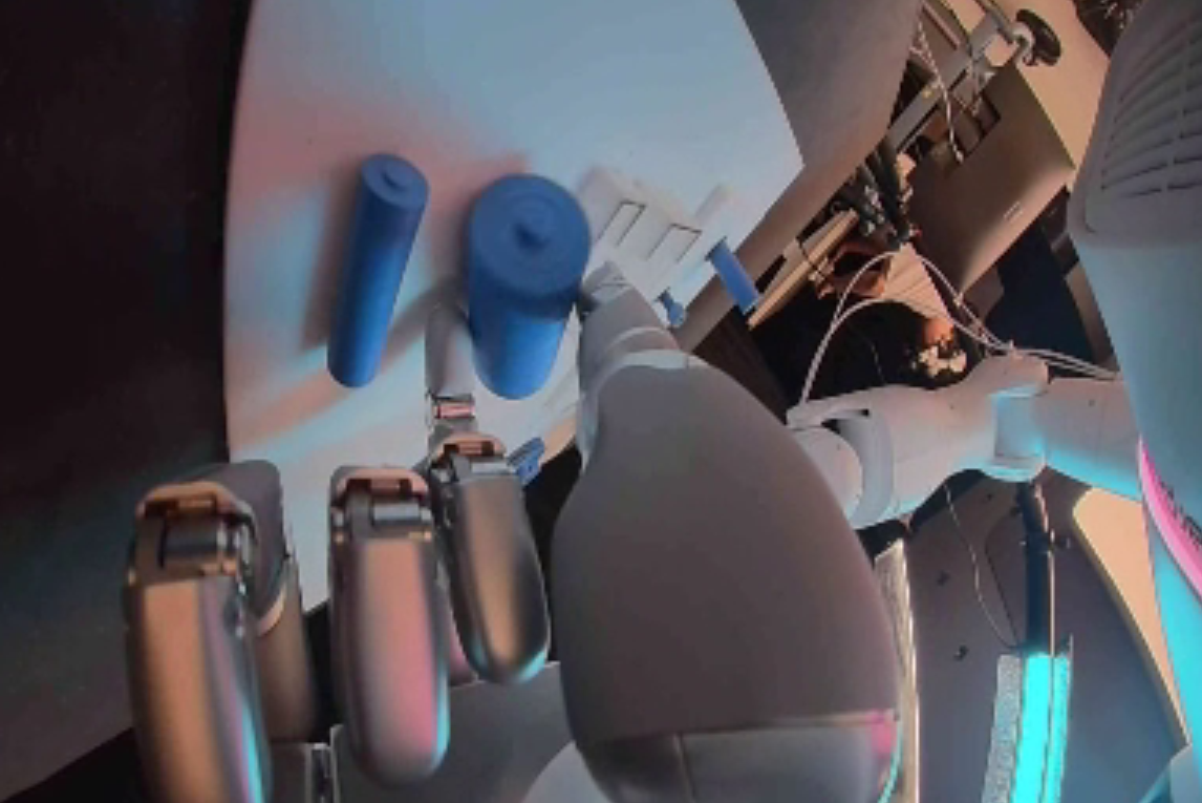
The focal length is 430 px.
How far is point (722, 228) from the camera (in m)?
0.249
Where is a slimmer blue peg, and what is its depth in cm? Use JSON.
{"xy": [379, 266], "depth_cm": 7.9}
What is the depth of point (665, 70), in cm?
11.3
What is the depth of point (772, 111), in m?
0.183
